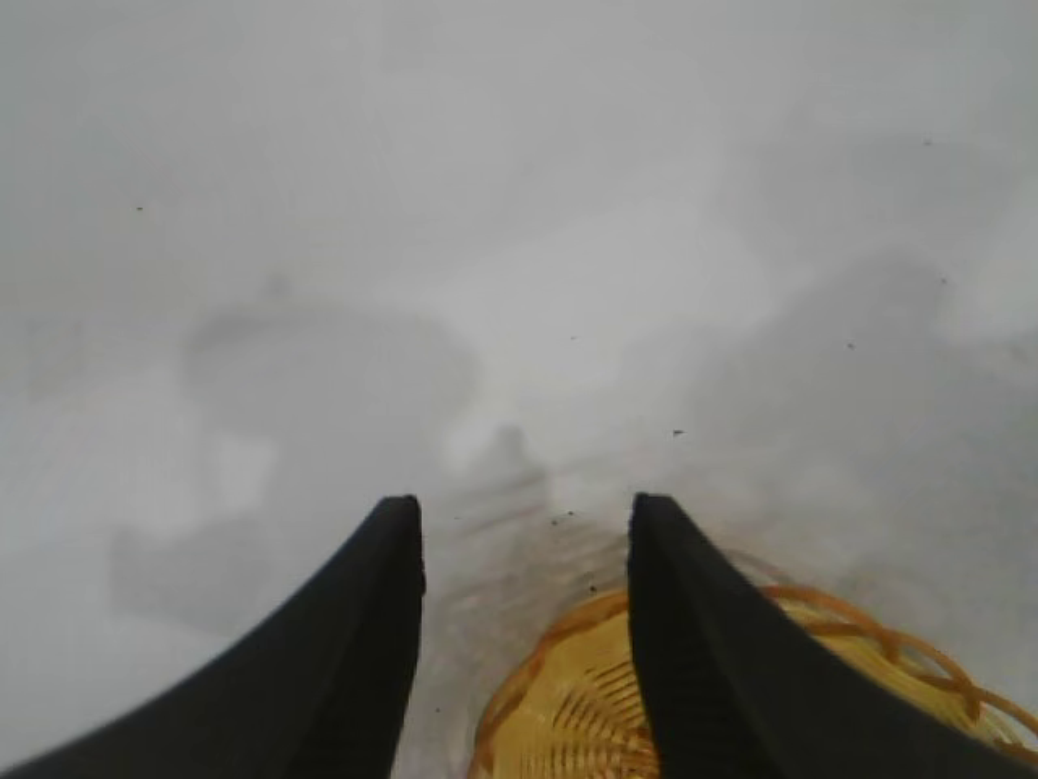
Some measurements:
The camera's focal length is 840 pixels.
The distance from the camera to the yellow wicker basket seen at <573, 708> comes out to 23.7 cm.
